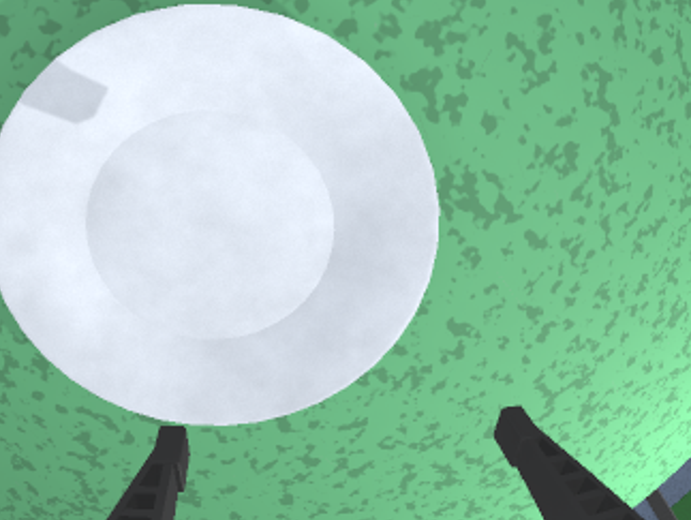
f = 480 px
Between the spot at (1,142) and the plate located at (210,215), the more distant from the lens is the plate located at (210,215).
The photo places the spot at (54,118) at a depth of 17 cm.
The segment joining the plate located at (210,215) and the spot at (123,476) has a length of 21 cm.
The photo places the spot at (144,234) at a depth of 21 cm.
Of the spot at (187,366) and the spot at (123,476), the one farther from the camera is the spot at (123,476).
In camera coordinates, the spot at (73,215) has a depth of 20 cm.
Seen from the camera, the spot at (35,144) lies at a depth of 17 cm.
